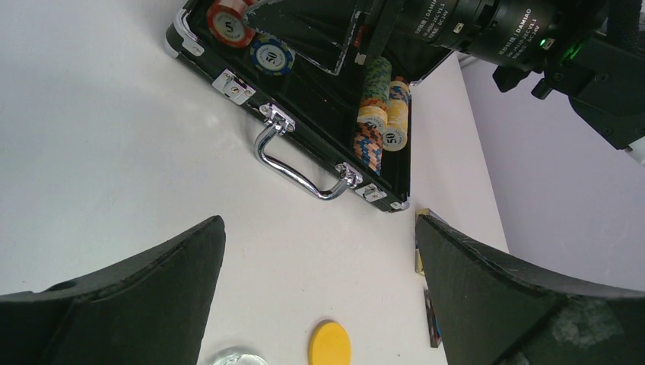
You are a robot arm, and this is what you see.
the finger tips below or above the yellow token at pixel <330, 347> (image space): Above.
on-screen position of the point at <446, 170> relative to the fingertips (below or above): Above.
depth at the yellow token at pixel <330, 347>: 0.290 meters.
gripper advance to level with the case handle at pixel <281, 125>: 0.133 meters.
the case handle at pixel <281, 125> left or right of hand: Left.
